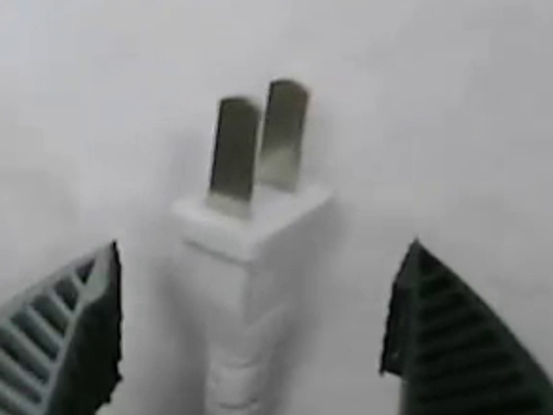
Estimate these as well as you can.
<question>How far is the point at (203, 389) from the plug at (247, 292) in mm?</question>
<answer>31 mm</answer>
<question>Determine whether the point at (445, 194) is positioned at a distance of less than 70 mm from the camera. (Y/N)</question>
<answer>N</answer>
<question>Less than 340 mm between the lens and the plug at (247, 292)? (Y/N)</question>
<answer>Y</answer>
